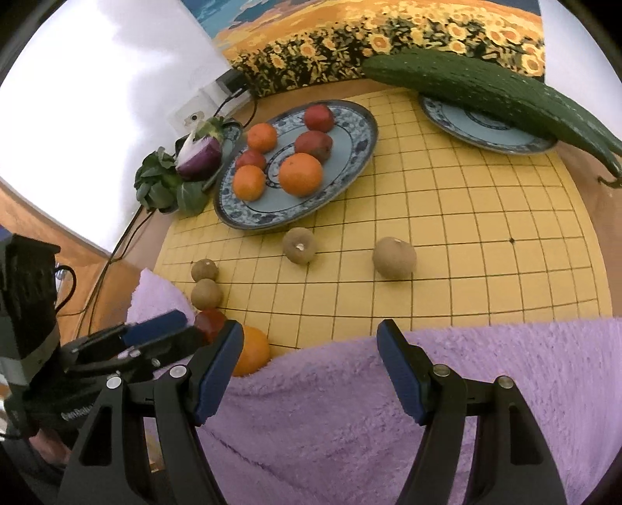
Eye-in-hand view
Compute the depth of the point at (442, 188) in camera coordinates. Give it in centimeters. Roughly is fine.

About 15 centimeters

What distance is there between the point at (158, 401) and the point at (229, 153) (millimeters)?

About 310 millimeters

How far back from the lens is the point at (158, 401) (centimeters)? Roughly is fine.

About 5 centimeters

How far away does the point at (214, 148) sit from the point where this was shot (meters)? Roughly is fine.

About 0.24 meters

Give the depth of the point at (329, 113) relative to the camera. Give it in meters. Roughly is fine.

About 0.20 meters

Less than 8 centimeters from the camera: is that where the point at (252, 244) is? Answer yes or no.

No

